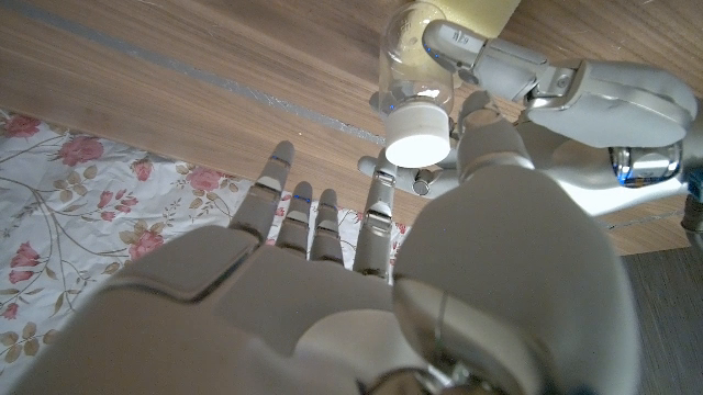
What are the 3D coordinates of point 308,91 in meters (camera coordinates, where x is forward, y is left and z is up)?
(0.303, 0.059, 0.132)

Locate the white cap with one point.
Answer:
(417, 135)

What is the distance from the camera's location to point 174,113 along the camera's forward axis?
14.44 inches

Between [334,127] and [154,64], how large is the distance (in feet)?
0.739

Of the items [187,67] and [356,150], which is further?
[356,150]

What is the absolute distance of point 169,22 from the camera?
0.246m

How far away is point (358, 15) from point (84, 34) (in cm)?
30.5

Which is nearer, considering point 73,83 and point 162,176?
point 73,83

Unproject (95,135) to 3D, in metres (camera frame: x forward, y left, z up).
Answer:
(0.449, 0.479, 0.120)

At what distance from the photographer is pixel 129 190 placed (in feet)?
1.511

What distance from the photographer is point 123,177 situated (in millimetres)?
461

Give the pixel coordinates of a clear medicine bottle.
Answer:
(409, 59)

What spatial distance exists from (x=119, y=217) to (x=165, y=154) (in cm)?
13.2

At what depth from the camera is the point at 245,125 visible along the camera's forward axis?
373 millimetres

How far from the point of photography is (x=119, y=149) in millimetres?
466

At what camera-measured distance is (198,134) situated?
16.04 inches

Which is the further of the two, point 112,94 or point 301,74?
point 112,94

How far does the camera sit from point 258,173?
0.501 metres

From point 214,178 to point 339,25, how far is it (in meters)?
0.425
